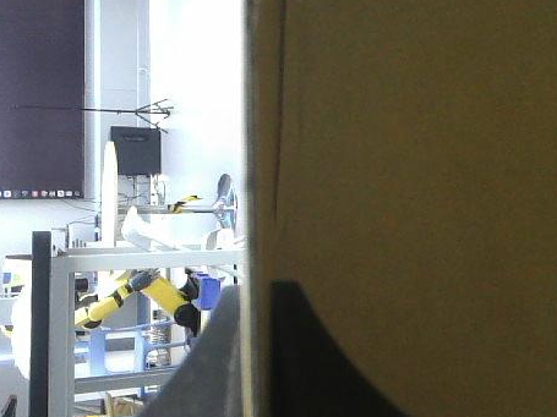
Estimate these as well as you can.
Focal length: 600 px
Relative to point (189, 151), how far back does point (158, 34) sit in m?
0.84

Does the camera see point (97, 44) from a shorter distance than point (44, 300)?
nope

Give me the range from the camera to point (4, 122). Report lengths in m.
5.30

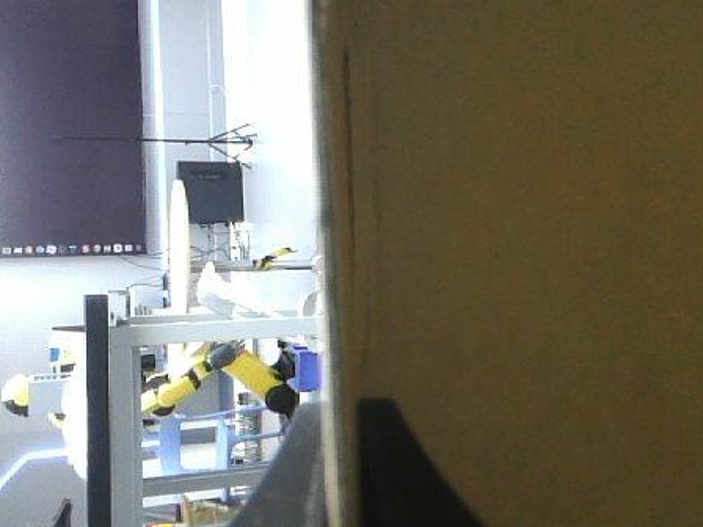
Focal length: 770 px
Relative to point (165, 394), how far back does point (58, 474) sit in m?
2.14

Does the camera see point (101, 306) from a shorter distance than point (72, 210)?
yep

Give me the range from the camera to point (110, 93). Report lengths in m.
5.55

